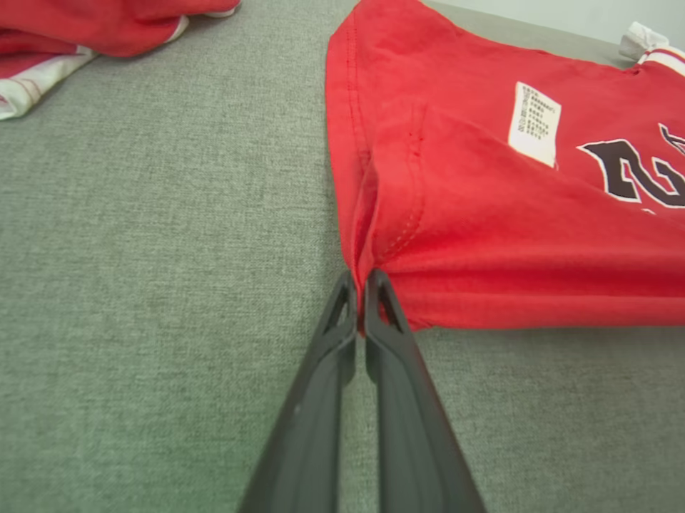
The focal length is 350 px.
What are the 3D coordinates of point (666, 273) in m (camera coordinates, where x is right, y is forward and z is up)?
(0.129, 0.130, -0.007)

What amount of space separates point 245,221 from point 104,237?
0.048 metres

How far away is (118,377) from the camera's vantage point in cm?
10.7

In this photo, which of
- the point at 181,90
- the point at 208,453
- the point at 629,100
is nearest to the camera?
the point at 208,453

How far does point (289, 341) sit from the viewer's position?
11.9cm

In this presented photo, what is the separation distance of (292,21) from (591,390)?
25.9 cm

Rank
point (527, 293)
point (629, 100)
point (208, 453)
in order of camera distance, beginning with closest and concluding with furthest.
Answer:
point (208, 453) → point (527, 293) → point (629, 100)

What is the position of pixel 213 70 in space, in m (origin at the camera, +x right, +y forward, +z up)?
(-0.066, 0.176, 0.095)

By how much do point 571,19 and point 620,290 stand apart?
23.54 inches

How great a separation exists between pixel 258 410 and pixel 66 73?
0.175 m

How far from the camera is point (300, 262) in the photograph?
131mm

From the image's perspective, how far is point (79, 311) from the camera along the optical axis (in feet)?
0.371

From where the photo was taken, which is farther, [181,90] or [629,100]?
[629,100]

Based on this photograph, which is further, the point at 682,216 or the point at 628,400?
the point at 682,216

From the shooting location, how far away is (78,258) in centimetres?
12.0

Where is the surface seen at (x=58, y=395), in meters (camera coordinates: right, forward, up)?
(-0.083, 0.103, -0.041)

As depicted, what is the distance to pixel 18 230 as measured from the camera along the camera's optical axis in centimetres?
12.1

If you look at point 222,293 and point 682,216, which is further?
point 682,216

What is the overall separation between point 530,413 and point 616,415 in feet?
0.120

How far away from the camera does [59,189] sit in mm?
130

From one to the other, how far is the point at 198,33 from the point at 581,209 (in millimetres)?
217

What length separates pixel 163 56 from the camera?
0.177 meters

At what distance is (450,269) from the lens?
0.122 m
